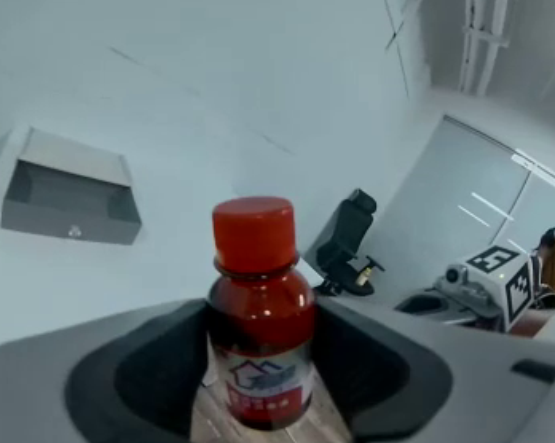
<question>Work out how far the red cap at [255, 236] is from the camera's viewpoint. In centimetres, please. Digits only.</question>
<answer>9.6</answer>
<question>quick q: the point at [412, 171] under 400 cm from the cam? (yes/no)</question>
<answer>Yes</answer>
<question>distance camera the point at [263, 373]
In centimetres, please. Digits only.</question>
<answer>10.7</answer>
